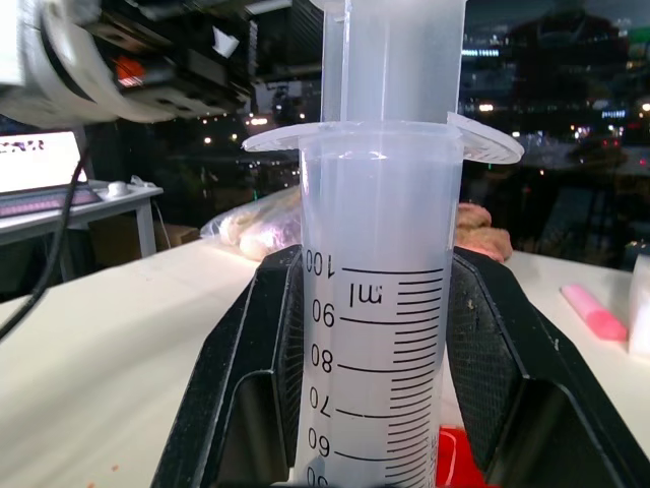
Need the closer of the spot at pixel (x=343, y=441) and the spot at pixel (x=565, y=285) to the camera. The spot at pixel (x=343, y=441)
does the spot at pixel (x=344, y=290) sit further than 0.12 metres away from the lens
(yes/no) No
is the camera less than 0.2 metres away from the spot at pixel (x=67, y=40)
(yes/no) Yes
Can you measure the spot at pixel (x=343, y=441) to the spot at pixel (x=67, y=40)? 0.170 metres
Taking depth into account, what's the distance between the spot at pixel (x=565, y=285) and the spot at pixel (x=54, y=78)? 0.574 metres
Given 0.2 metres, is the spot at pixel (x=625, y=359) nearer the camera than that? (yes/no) No
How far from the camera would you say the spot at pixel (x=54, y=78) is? 0.172 metres
